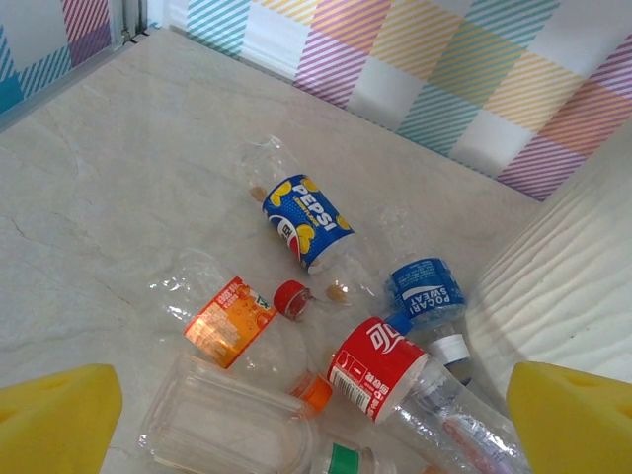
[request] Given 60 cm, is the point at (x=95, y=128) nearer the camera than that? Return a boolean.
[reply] true
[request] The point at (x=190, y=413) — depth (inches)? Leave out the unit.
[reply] 9.1
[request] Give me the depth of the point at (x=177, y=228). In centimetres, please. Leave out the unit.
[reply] 36.1
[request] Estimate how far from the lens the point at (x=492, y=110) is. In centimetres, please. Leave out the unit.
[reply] 53.5
